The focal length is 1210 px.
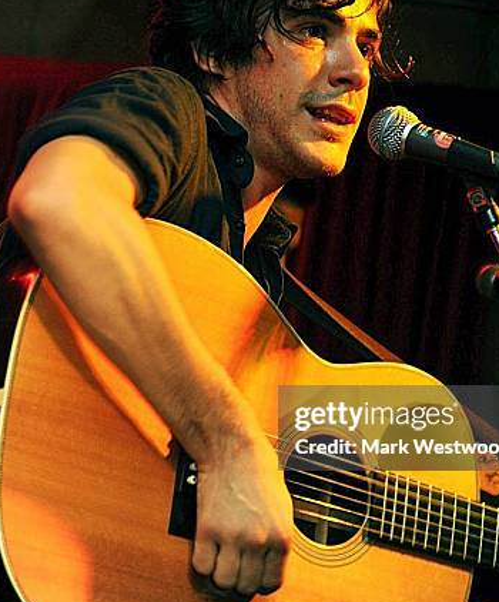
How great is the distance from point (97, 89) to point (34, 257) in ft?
1.02

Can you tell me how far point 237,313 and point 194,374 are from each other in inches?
9.9

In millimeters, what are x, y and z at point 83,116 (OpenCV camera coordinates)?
(-241, -268, 1762)

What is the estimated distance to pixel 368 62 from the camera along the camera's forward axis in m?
2.54

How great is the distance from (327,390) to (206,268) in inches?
14.6

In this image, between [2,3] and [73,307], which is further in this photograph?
[2,3]

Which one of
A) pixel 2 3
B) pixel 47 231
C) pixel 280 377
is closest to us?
pixel 47 231

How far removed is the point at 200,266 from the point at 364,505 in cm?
55

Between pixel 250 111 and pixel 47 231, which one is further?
pixel 250 111

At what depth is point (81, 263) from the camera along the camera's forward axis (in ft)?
5.54

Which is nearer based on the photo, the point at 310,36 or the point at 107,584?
the point at 107,584

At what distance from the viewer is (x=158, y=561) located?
1.84 metres

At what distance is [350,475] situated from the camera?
86.5 inches

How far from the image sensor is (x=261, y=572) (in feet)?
6.16

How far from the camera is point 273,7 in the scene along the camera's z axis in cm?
241

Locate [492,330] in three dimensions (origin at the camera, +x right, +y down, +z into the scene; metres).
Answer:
(0.87, 0.10, 4.32)

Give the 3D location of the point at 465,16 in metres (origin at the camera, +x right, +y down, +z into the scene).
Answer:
(0.79, -1.05, 4.43)

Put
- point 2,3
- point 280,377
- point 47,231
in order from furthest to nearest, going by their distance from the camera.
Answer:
point 2,3 → point 280,377 → point 47,231

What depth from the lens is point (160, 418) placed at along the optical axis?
6.07ft

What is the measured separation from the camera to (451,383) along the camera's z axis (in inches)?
165

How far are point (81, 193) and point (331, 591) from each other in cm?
86

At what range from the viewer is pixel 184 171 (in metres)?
1.97

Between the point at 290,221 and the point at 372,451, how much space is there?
58 cm
